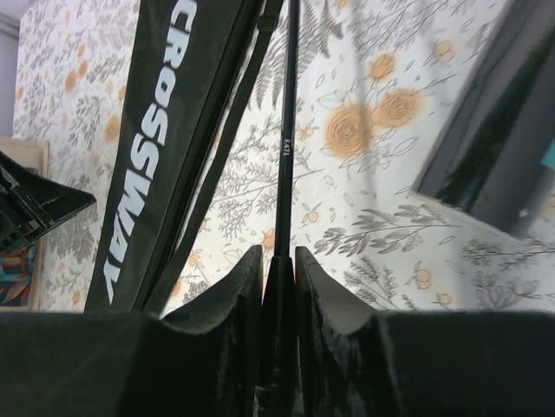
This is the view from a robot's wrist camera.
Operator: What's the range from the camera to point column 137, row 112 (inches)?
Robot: 16.8 in
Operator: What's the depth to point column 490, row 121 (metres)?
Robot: 0.176 m
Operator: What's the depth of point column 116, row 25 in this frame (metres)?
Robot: 0.509 m
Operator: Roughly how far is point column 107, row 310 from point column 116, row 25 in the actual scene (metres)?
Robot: 0.416 m
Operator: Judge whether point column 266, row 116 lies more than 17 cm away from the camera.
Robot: Yes
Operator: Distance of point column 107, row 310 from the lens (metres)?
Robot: 0.401 m
